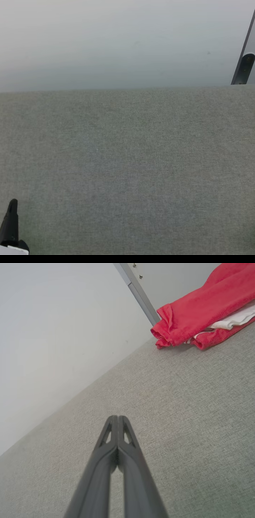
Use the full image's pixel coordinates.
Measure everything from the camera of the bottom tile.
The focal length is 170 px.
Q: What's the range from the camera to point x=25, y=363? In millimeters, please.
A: around 518 mm
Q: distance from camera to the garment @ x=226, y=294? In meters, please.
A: around 0.262 m
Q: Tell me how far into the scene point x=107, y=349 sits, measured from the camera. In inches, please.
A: around 21.8 in
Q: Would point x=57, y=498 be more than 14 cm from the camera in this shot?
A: yes
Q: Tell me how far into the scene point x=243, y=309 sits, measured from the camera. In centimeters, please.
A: around 23.9 cm
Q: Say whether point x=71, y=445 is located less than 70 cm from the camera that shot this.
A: yes
